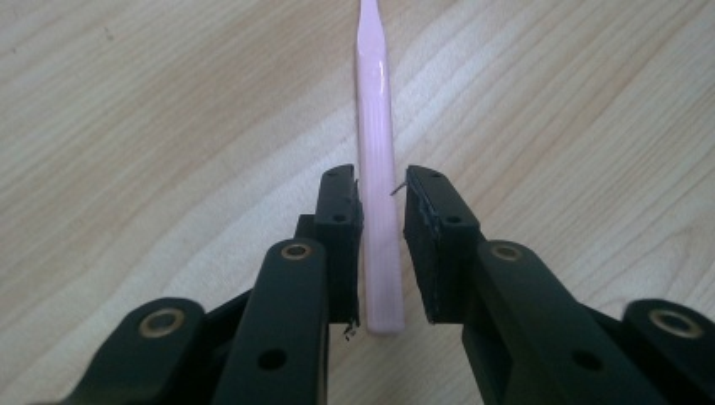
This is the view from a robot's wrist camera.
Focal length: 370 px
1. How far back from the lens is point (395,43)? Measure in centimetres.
around 15.1 cm
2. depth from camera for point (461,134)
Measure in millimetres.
around 144 mm
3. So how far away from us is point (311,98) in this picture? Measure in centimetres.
around 14.4 cm
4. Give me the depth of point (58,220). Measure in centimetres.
around 13.0 cm
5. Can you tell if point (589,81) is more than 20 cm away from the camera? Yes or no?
no
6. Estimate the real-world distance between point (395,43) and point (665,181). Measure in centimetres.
around 12.1 cm
